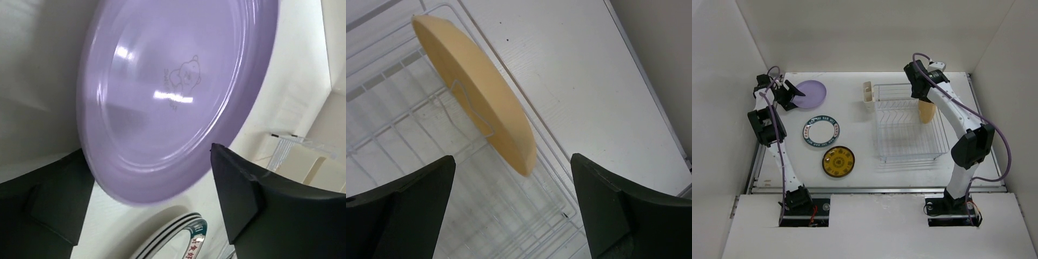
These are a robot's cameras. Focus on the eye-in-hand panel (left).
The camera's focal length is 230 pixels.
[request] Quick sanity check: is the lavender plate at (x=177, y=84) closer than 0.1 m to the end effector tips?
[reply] yes
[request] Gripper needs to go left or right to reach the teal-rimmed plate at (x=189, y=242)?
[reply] Hmm, right.
